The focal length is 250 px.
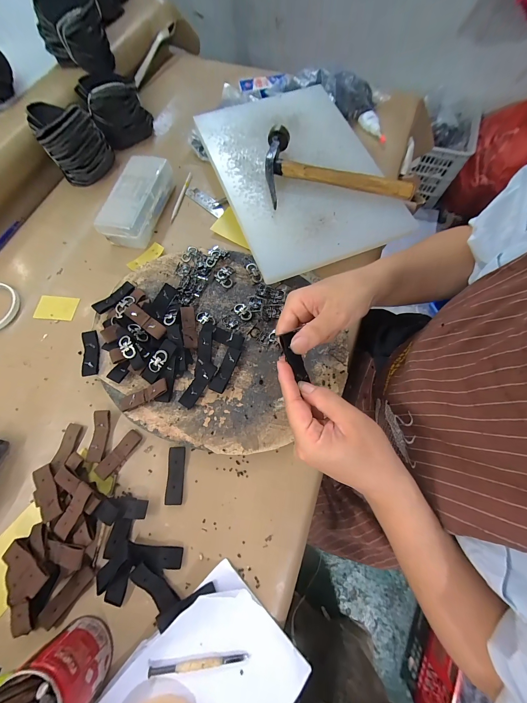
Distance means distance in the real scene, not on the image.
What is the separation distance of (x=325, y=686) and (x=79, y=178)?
113.4 cm

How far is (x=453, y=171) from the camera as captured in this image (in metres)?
1.18

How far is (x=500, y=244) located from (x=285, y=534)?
39.8cm

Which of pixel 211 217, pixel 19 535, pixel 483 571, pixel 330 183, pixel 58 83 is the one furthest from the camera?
pixel 58 83

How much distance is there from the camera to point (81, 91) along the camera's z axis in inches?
20.01

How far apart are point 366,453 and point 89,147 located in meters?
0.66

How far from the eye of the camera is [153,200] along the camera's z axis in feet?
1.41

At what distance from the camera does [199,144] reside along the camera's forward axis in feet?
1.66

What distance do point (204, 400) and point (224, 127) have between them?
0.49 metres

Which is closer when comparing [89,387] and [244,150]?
[89,387]

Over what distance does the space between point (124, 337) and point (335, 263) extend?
1.068 ft

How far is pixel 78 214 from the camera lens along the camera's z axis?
474mm

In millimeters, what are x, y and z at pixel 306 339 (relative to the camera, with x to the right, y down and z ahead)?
(39, -11, 231)

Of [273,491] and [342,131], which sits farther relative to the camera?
[342,131]

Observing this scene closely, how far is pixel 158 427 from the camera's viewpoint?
1.049 feet

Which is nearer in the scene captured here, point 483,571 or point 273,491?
point 483,571

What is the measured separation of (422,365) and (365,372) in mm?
134

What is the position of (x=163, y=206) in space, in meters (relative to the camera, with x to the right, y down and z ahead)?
(-0.180, -0.259, 0.455)

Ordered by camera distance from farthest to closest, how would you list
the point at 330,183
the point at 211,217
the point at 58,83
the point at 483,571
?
1. the point at 58,83
2. the point at 211,217
3. the point at 330,183
4. the point at 483,571

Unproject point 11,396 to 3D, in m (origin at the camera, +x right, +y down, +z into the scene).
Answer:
(-0.356, 0.063, 0.358)

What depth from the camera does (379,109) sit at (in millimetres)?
524

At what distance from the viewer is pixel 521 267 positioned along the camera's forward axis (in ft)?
0.67

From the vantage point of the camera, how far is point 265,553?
0.927 feet
